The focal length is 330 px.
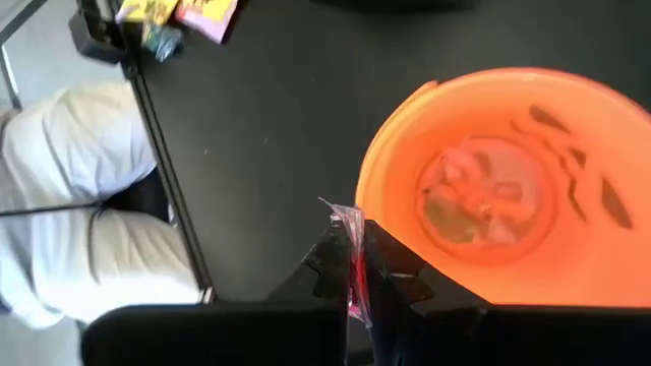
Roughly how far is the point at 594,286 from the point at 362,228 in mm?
163

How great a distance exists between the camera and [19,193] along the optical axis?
64.7 centimetres

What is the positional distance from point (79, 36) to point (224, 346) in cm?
44.9

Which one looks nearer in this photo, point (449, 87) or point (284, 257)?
point (449, 87)

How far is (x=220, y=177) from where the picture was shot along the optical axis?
1.187ft

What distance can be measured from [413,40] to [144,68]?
314 mm

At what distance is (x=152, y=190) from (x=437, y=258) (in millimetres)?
707

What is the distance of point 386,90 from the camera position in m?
0.294

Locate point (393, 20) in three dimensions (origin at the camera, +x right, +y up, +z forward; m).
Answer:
(0.061, 0.141, 0.290)

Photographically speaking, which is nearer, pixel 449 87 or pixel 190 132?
pixel 449 87

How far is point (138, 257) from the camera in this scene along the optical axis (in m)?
0.644

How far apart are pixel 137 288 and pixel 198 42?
502 millimetres

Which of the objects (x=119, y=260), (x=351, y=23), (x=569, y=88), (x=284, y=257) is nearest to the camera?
(x=569, y=88)

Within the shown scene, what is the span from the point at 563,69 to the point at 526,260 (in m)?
0.146

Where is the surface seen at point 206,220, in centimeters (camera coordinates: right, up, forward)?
(-13.1, -4.4, 37.0)

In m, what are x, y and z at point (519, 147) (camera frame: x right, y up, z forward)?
(0.148, 0.025, 0.250)

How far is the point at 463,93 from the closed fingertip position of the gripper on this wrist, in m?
0.109

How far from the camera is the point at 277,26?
33.0cm

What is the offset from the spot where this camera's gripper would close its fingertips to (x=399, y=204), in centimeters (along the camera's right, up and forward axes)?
(4.2, 0.2, 12.4)

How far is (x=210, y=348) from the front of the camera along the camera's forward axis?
0.036 m

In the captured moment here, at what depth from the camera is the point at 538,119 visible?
0.644 ft

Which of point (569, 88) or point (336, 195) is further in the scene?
point (336, 195)

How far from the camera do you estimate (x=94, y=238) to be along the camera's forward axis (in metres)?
0.663

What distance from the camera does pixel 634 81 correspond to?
9.12 inches

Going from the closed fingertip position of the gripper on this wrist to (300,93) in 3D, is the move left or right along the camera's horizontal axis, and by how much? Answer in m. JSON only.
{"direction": "left", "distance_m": 0.034}

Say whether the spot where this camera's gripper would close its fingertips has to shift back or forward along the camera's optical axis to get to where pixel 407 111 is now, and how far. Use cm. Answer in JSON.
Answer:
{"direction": "forward", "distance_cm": 6.4}

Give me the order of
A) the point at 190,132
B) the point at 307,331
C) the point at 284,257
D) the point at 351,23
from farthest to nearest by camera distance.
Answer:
1. the point at 190,132
2. the point at 284,257
3. the point at 351,23
4. the point at 307,331
